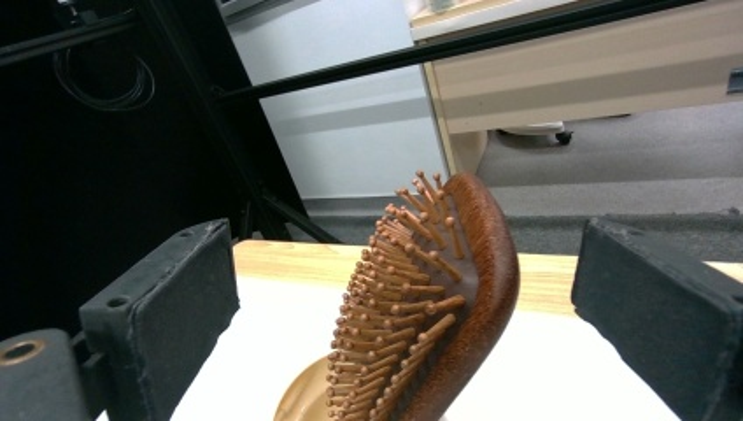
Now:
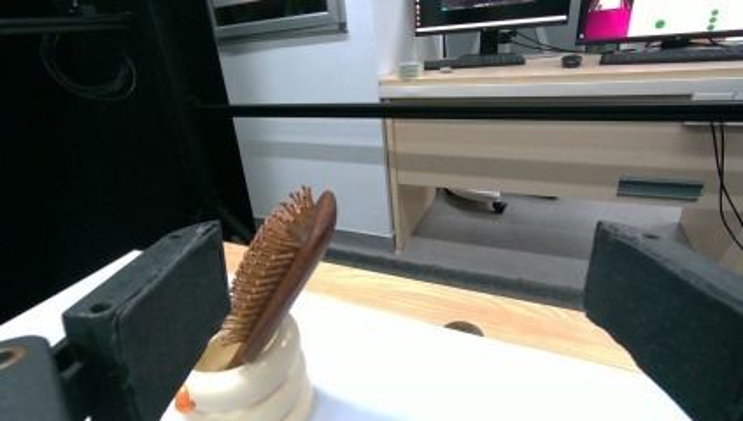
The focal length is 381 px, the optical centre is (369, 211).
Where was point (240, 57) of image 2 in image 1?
[253, 31]
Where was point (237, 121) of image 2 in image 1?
[264, 103]
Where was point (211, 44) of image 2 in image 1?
[220, 25]
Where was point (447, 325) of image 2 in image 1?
hidden
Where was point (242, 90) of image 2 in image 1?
[263, 67]
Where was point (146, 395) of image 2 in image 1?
on the gripper
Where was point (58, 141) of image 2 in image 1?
[97, 162]
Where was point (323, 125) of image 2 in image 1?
[355, 87]
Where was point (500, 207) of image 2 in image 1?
[565, 138]
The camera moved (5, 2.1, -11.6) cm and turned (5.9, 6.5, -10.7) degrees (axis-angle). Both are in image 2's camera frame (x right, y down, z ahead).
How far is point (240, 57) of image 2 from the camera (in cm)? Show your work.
Same point in image 1: (253, 31)
Lens distortion: small
Corrected for the turn = (253, 31) rotated by (-5.9, -6.5, 10.7) degrees = (243, 49)
Disparity in y = 49 - 57 = -8 px, too small to triangulate
Estimated depth ≈ 156.5 cm
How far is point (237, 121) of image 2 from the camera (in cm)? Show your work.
Same point in image 1: (264, 103)
Lens distortion: small
Corrected for the turn = (264, 103) rotated by (-5.9, -6.5, 10.7) degrees = (238, 120)
Disparity in x = 238 - 237 = 1 px, too small to triangulate
Estimated depth ≈ 176.1 cm
